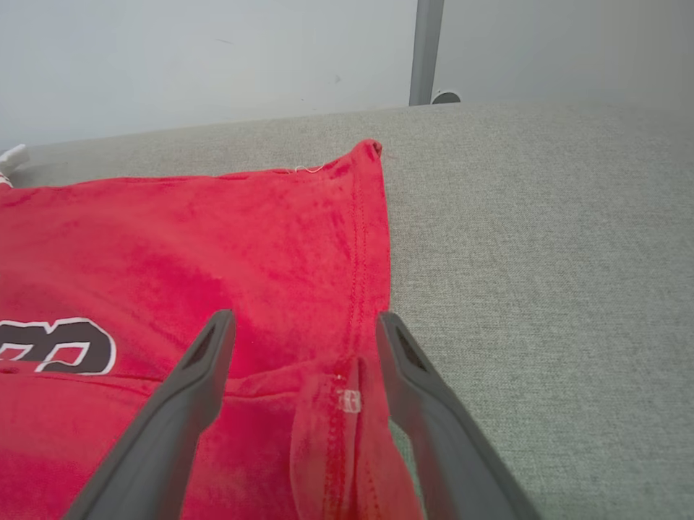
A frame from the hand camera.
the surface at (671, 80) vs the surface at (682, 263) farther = surface at (671, 80)
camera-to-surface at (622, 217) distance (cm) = 23.2
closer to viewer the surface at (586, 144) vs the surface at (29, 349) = surface at (29, 349)
